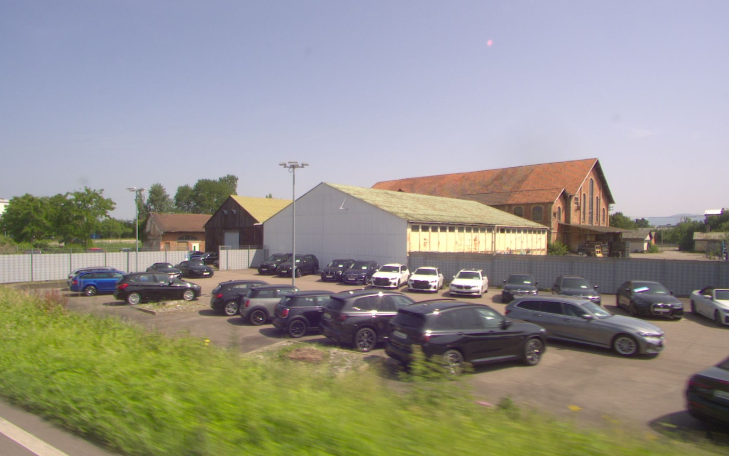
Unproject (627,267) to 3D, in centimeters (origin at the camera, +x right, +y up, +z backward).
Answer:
(1631, -238, -2712)

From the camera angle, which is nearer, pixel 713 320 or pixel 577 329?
pixel 577 329

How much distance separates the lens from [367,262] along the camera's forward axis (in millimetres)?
32192

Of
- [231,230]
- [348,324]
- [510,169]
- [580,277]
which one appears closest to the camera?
[348,324]

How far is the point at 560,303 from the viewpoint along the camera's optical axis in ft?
46.2

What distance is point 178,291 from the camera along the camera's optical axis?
873 inches

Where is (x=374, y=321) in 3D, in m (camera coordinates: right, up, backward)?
(0.30, -2.72, -12.76)

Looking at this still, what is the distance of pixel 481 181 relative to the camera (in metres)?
74.8

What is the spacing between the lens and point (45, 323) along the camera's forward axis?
760cm

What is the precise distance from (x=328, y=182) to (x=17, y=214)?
43.8 metres

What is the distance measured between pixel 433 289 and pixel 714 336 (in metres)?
13.6

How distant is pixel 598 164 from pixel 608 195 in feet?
25.5

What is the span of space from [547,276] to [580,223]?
1513 inches

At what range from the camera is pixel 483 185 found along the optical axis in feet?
240

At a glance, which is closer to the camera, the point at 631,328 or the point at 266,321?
the point at 631,328

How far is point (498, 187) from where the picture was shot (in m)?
70.0

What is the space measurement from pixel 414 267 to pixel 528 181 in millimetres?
41669

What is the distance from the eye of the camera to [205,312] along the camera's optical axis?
61.9ft

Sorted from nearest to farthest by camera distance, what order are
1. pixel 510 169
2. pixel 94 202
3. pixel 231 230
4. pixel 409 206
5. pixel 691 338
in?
pixel 691 338
pixel 409 206
pixel 231 230
pixel 94 202
pixel 510 169

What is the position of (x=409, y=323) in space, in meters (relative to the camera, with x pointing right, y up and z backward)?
(1.09, -2.24, -10.34)

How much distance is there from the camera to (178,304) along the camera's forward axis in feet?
65.5

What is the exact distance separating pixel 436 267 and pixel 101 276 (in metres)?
22.8

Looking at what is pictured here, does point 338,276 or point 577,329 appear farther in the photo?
point 338,276
